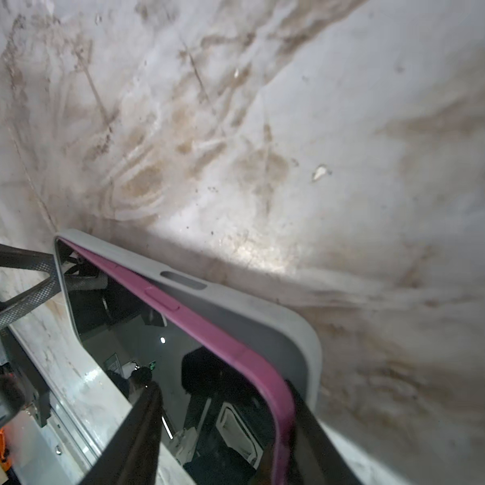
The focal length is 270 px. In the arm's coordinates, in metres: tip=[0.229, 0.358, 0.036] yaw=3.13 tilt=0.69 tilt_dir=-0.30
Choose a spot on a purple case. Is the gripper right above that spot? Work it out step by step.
Purple case: at (124, 275)
Spot straight below the gripper: (217, 395)
Error right in the image ≈ -0.044 m
Error up in the image ≈ 0.032 m
Image right, in the arm's axes = (cos(yaw), sin(yaw)) = (cos(3.13), sin(3.13)) = (-1.000, 0.012)
Image up, in the arm's axes = (-sin(yaw), cos(yaw)) = (-0.012, -1.000)
Move = error right × image right + error up × image up = -0.044 × (-1.000, 0.012) + 0.032 × (-0.012, -1.000) = (0.044, -0.033) m
New position = tip + move = (0.229, 0.358) + (0.044, -0.033) = (0.273, 0.325) m
Length of the move = √(0.044² + (-0.033)²) = 0.055 m
Lined up (within 0.02 m)? 0.055 ≥ 0.02, so no
